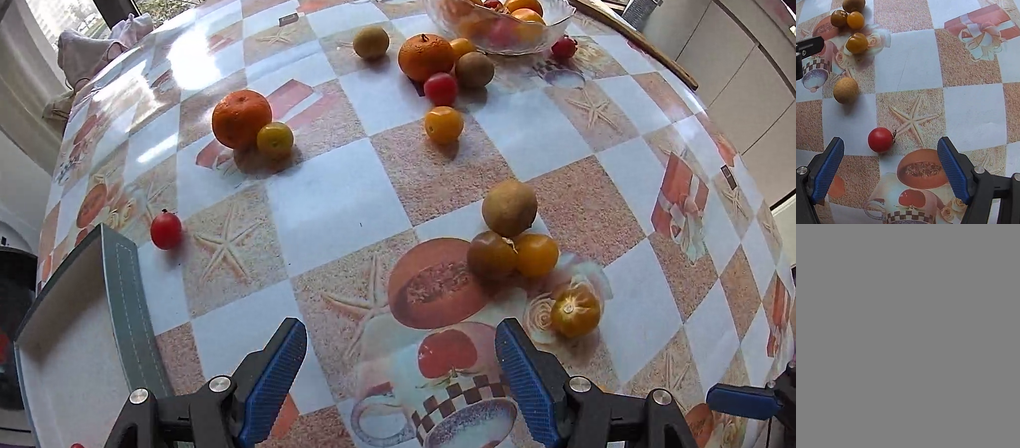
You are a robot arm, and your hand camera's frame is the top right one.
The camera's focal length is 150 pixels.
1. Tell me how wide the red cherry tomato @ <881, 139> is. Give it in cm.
About 2 centimeters across.
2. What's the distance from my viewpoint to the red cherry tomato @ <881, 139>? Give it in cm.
Roughly 13 centimeters from the viewpoint.
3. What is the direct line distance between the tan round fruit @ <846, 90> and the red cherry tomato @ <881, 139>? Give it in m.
It comes to 0.05 meters.
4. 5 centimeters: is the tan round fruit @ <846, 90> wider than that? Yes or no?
No
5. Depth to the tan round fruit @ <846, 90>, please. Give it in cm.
Maybe 13 centimeters.
